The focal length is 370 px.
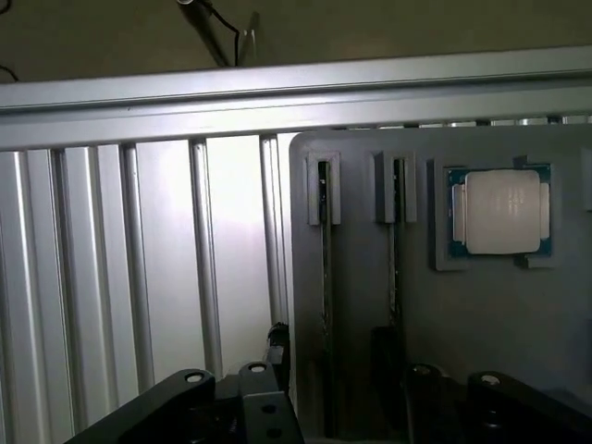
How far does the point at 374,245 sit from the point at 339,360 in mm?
63

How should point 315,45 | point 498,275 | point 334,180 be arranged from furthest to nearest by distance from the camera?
point 315,45, point 498,275, point 334,180

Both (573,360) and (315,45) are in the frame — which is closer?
(573,360)

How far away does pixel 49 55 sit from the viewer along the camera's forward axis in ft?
3.50

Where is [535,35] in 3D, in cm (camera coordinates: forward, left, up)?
(106.9, -71.1, 56.6)

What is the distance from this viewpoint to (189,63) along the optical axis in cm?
106.3

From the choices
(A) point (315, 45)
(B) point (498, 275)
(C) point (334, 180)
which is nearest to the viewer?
(C) point (334, 180)

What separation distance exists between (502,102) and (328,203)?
119 mm

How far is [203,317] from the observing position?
0.21 m

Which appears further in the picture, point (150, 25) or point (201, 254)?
point (150, 25)

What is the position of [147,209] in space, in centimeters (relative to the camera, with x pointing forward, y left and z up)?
(20.6, 8.4, 0.9)

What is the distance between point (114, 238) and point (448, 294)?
18.7 cm

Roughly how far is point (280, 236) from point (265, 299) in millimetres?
37

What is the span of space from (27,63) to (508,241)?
1.36m

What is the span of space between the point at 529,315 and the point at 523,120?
10.7 cm

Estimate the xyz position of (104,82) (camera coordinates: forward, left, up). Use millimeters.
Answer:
(200, 106, 80)

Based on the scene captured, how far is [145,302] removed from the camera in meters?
0.21

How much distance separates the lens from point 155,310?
207 millimetres

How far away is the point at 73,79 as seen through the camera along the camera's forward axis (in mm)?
201

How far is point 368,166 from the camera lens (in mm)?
189

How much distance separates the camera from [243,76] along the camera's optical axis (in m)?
0.20

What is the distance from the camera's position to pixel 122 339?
208 millimetres

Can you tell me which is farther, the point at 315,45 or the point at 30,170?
the point at 315,45
